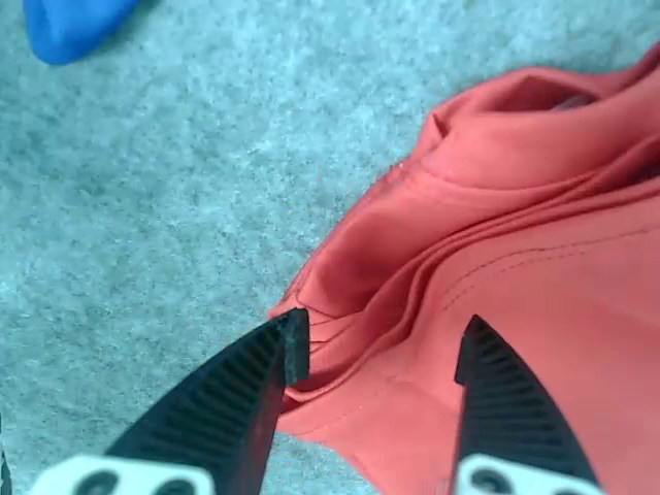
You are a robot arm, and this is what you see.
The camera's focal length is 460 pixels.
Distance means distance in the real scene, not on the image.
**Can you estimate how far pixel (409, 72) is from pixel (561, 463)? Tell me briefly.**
Somewhere around 3.7 inches.

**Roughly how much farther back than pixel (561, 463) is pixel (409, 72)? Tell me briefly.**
Around 1.7 inches, I think.

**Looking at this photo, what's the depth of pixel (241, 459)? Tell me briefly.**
Roughly 3.2 inches from the viewpoint.

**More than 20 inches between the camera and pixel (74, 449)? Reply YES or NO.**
NO

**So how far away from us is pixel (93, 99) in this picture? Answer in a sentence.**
It's roughly 5.0 inches from the lens.

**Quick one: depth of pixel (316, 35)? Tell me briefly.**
Depth: 4.6 inches.

